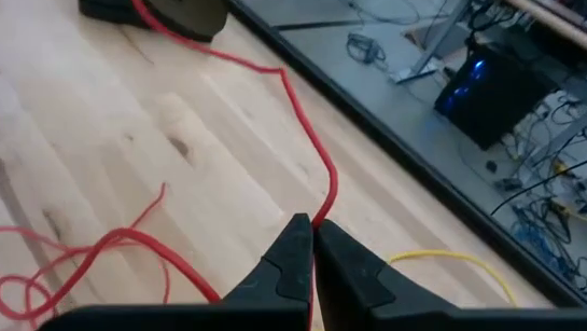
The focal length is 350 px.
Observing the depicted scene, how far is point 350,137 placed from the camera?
0.431 metres

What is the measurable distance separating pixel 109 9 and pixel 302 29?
2201 mm

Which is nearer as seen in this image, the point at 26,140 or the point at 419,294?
the point at 419,294

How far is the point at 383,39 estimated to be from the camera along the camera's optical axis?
2882 mm

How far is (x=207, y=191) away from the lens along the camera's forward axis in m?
0.295

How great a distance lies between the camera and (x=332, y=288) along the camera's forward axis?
81 millimetres

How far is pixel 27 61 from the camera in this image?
1.033 ft

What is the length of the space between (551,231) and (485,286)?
1.910m

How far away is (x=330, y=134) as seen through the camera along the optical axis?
1.375ft

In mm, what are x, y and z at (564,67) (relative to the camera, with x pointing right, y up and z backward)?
(1500, 542, -1974)

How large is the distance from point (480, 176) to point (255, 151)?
195.9 centimetres

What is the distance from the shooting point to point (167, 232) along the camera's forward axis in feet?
0.839

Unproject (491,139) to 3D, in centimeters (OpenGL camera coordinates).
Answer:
(122.1, 15.9, -218.5)

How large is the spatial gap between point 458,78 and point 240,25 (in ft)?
7.105

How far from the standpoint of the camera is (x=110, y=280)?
218mm

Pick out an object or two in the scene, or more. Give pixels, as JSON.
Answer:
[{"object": "red cord", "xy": [311, 136]}]

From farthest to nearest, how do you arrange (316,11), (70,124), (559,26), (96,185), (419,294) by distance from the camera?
(316,11) → (559,26) → (70,124) → (96,185) → (419,294)

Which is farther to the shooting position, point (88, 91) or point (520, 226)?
point (520, 226)
